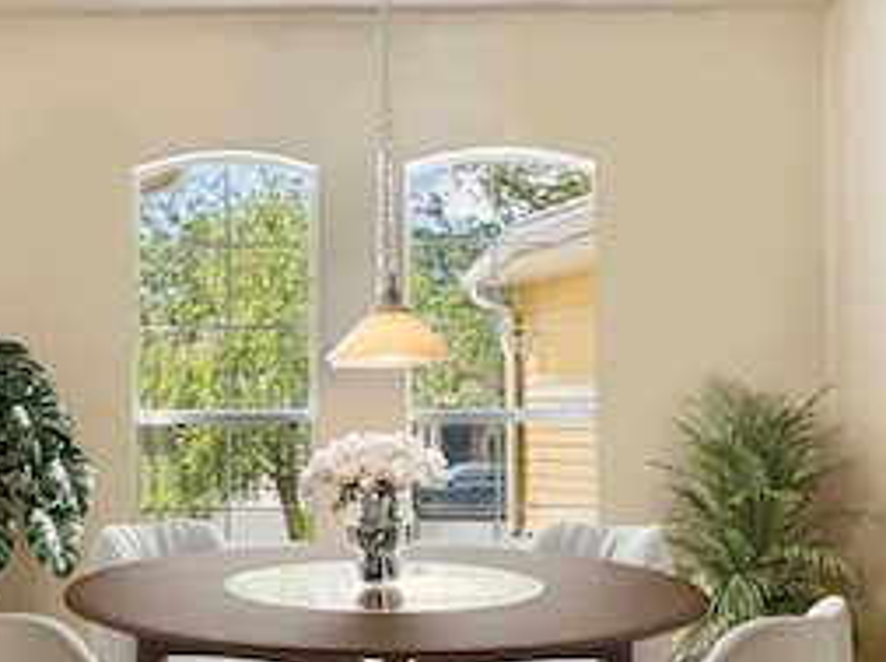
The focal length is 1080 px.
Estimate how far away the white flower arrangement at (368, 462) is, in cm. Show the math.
Edges: (303, 478), (445, 459)
Physical size: about 34.4 cm
Size in the image = sqrt((445 - 303)^2 + (478 - 459)^2) = 143 px
Depth = focal length * physical size / size in the image = 1080 * 34.4 / 143 = 259.8 cm
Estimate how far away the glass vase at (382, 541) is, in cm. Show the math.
Edges: (375, 484), (384, 585)
Physical size: about 24.6 cm
Size in the image = sqrt((384 - 375)^2 + (585 - 484)^2) = 101 px
Depth = focal length * physical size / size in the image = 1080 * 24.6 / 101 = 263.0 cm
